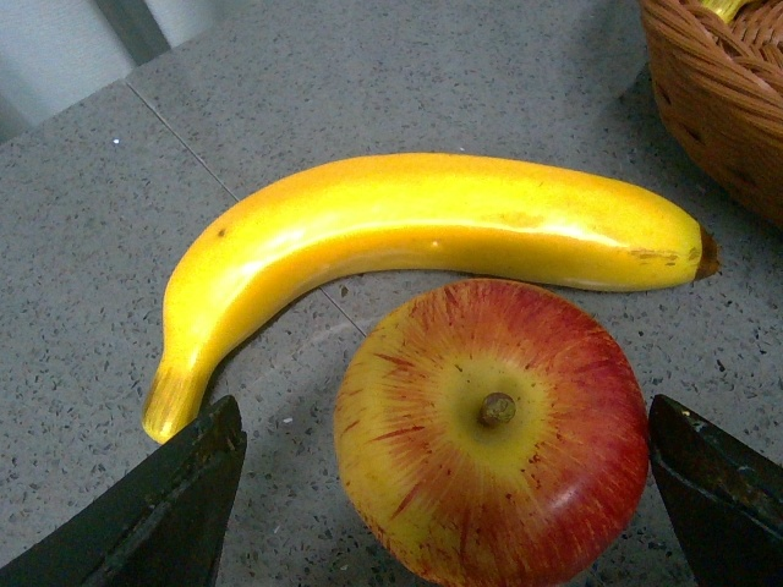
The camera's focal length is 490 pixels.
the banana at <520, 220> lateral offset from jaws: Right 3.2 cm.
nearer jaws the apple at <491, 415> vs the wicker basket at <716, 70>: The apple.
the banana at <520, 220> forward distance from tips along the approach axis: 6.8 cm.
